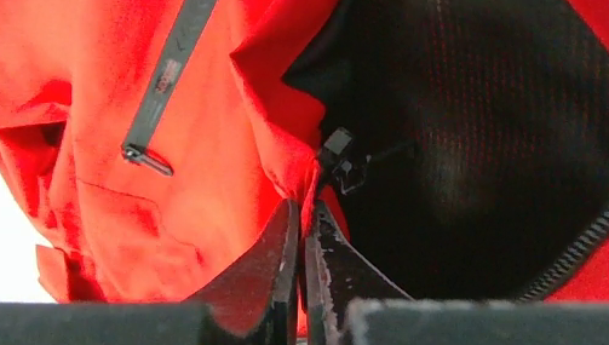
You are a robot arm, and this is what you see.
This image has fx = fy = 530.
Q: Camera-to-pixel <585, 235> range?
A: About 14.9 cm.
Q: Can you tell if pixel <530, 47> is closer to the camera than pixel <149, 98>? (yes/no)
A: Yes.
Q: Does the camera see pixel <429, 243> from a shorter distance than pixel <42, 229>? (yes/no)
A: Yes.
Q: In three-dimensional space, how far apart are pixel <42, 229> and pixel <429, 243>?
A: About 37.1 cm.
